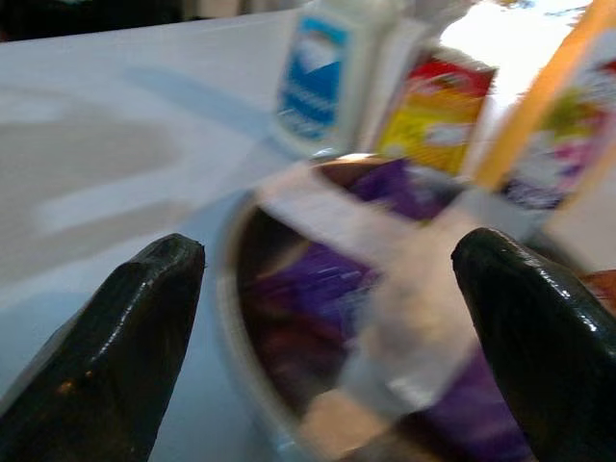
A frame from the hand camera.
> How far away does the spot at pixel (422, 212) sit from the point where this was shot?
a: 173 millimetres
b: 79 millimetres
a: 173 millimetres
> From the spot at pixel (293, 193), how far is the spot at pixel (301, 55)?
a: 148 millimetres
b: 91 millimetres
b: 91 millimetres
> distance camera the spot at pixel (459, 210)
a: 103 millimetres
b: 180 millimetres
b: 180 millimetres
> Looking at this photo, is the spot at pixel (95, 168) or the spot at pixel (293, 193) farther from where the picture was taken?
a: the spot at pixel (293, 193)
b: the spot at pixel (95, 168)
b: the spot at pixel (95, 168)
> depth of the spot at pixel (282, 426)
a: 104 millimetres
b: 196 millimetres
a: 104 millimetres
> distance the spot at pixel (459, 210) and the spot at pixel (282, 426)
a: 61 millimetres
b: 126 millimetres
b: 126 millimetres
